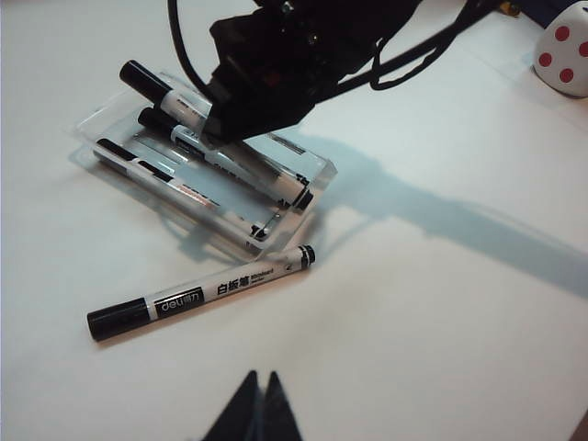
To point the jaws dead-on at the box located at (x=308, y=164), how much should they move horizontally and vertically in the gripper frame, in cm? You'd move 1.2 centimeters to the right and 4.0 centimeters down.
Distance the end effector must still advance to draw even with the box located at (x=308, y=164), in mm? Approx. 244 millimeters.
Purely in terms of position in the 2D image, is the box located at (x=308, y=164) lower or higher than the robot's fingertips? The box located at (x=308, y=164) is higher in the 2D image.
